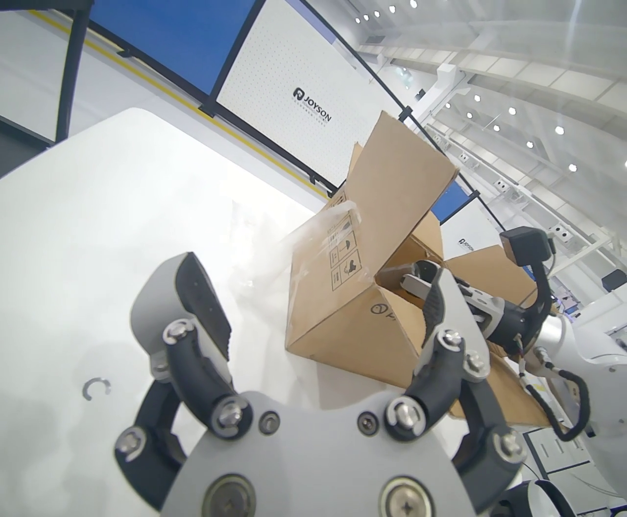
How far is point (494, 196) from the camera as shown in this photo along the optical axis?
21.853 feet

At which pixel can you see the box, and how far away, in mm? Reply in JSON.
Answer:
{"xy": [343, 314], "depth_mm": 249}

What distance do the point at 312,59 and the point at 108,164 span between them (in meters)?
2.138

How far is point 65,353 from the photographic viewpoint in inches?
6.67

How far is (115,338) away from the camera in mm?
198

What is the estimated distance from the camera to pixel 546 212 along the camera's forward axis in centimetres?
610.9

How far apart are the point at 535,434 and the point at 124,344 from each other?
10.536 feet

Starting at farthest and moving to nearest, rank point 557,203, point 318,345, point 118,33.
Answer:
point 557,203 > point 118,33 > point 318,345

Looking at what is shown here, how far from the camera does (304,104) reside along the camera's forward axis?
204.2cm

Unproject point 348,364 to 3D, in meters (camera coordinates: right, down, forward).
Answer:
(0.041, 0.154, 0.334)

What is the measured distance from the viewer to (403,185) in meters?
0.226

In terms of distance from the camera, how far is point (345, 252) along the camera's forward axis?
0.286 m

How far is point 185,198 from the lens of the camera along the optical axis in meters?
0.357

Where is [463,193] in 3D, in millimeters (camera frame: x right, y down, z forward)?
(1699, -761, 2726)

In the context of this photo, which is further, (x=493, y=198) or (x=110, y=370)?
(x=493, y=198)

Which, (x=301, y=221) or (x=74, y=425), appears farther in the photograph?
(x=301, y=221)

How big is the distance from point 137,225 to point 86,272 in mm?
84

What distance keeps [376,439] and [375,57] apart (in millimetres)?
9981
